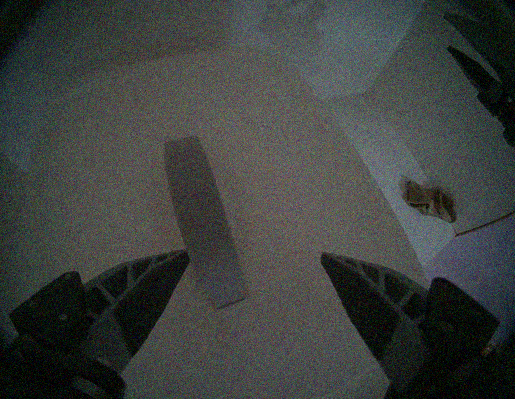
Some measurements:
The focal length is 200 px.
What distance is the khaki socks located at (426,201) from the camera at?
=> Depth: 42.4 centimetres.
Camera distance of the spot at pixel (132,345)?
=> Its depth is about 6.1 centimetres.
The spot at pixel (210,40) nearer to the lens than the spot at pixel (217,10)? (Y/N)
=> N.
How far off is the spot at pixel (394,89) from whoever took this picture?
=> Estimated at 50.4 centimetres.
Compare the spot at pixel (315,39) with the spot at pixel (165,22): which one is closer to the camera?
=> That would be the spot at pixel (165,22).
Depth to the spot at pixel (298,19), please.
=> Approximately 30.3 centimetres.
